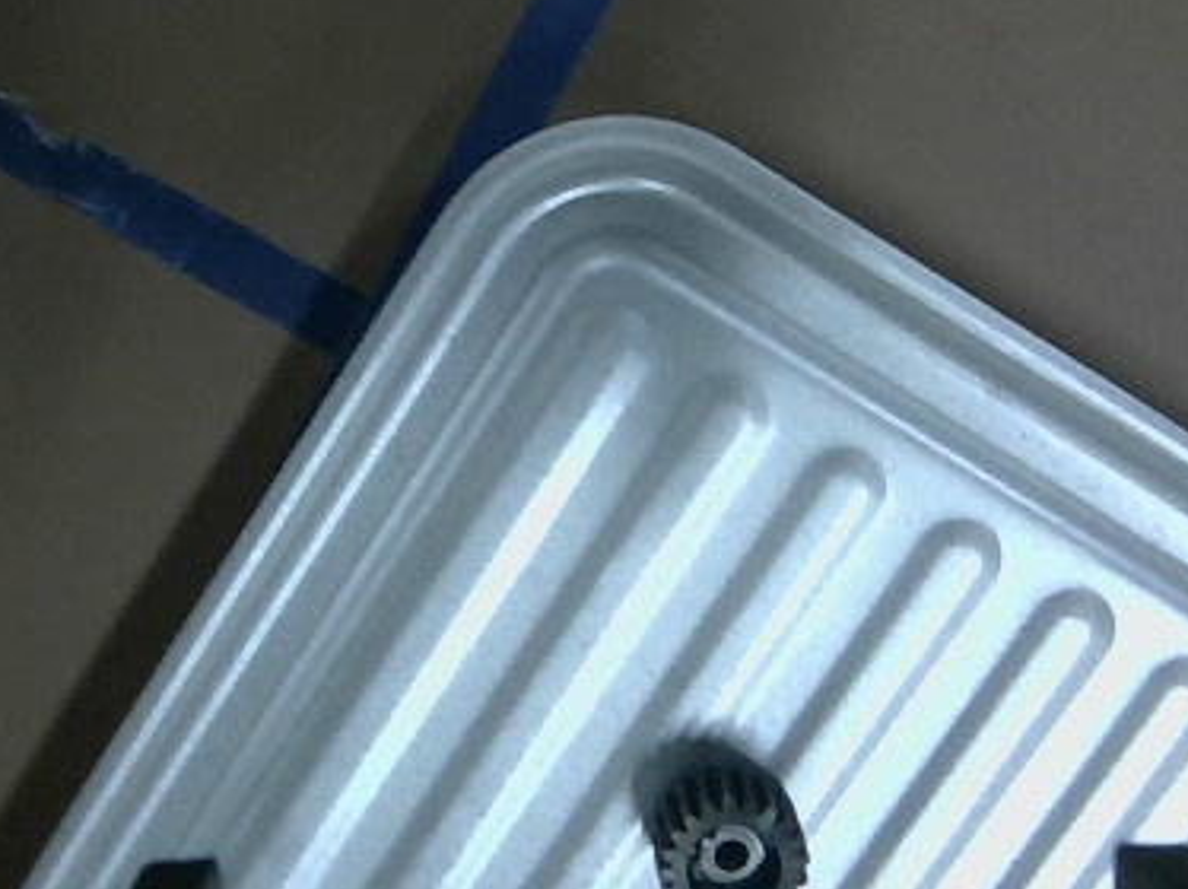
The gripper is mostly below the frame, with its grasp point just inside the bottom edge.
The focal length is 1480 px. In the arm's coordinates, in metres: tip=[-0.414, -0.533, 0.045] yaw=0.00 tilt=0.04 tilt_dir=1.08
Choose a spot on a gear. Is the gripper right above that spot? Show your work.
Gear: pixel (722, 817)
Going straight down, the gripper lands at: (624, 727)
Gap right in the picture ~ 0.012 m
Gap up in the picture ~ -0.009 m
Picture right, in the arm's axes = (cos(yaw), sin(yaw)) = (cos(0.00), sin(0.00)) = (1.000, 0.000)
Picture up, in the arm's axes = (-sin(yaw), cos(yaw)) = (0.000, 1.000)
Move = gap right * picture right + gap up * picture up = 0.012 * (1.000, 0.000) + (-0.009) * (0.000, 1.000) = (0.012, -0.009) m
Target = tip + move = (-0.414, -0.533) + (0.012, -0.009) = (-0.402, -0.542) m
Length of the move = sqrt(0.012**2 + (-0.009)**2) = 0.015 m
Lined up (within 0.02 m)? 0.015 < 0.02, so yes
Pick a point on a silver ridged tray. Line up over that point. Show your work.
Silver ridged tray: pixel (665, 465)
Going straight down, the gripper lands at: (624, 727)
Gap right in the picture ~ 0.006 m
Gap up in the picture ~ 0.038 m
Picture right, in the arm's axes = (cos(yaw), sin(yaw)) = (cos(0.00), sin(0.00)) = (1.000, 0.000)
Picture up, in the arm's axes = (-sin(yaw), cos(yaw)) = (0.000, 1.000)
Move = gap right * picture right + gap up * picture up = 0.006 * (1.000, 0.000) + 0.038 * (0.000, 1.000) = (0.006, 0.038) m
Target = tip + move = (-0.414, -0.533) + (0.006, 0.038) = (-0.408, -0.495) m
Length of the move = sqrt(0.006**2 + 0.038**2) = 0.038 m
Lined up before moving (within 0.02 m)? 0.038 >= 0.02, so no
